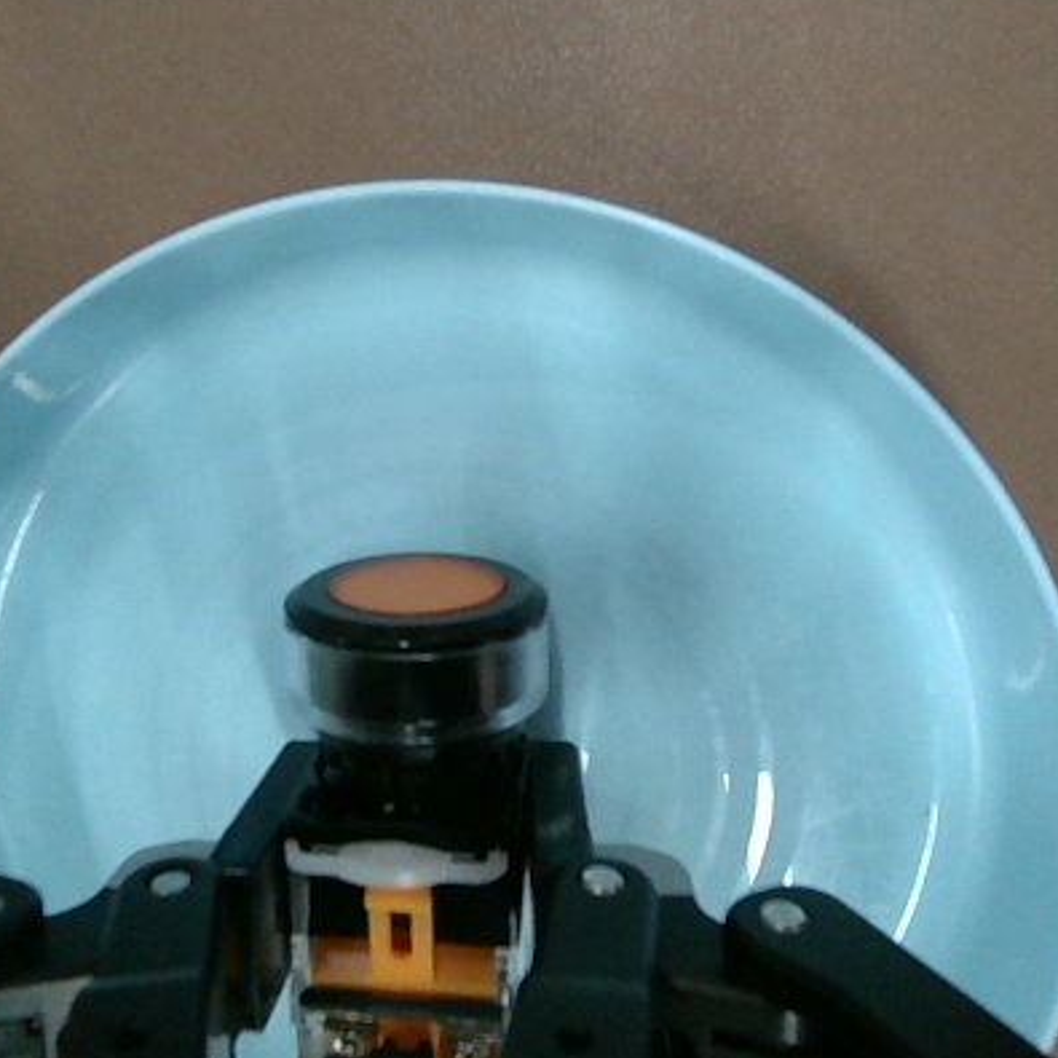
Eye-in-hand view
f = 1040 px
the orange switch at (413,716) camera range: 127 mm
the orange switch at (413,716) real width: 32 mm
